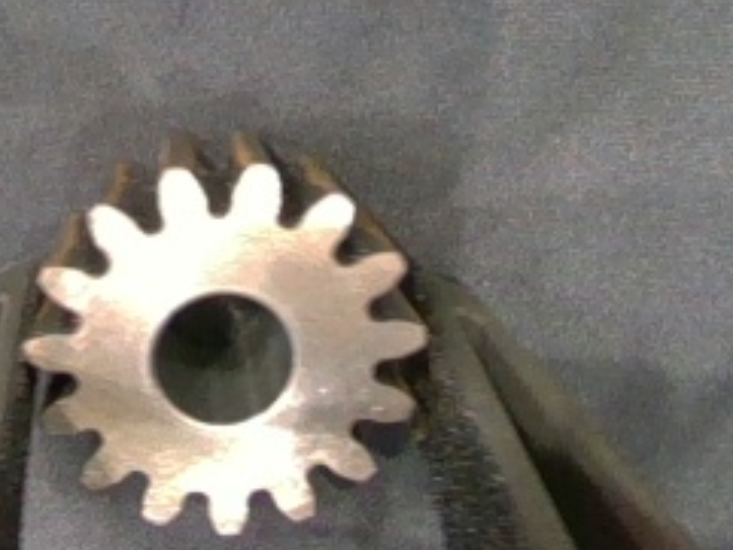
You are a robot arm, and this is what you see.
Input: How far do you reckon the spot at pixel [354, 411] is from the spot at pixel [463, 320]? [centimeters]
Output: approx. 1.6 cm
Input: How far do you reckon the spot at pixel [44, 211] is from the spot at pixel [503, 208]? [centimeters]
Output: approx. 5.8 cm
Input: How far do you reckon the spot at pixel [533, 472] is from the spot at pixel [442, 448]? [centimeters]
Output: approx. 1.8 cm
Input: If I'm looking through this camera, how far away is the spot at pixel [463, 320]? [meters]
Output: approx. 0.116 m
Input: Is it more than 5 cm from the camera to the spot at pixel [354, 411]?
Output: yes
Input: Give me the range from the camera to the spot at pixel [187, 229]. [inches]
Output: approx. 4.0 in
